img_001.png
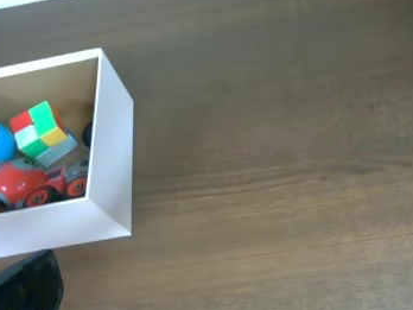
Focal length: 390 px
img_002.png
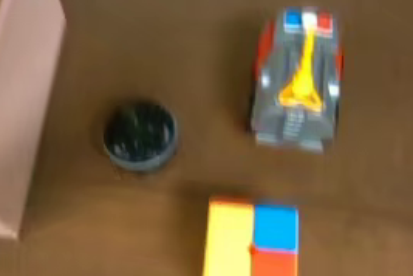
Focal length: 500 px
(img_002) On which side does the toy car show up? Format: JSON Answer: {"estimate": "right"}
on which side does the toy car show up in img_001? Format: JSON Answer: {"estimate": "left"}
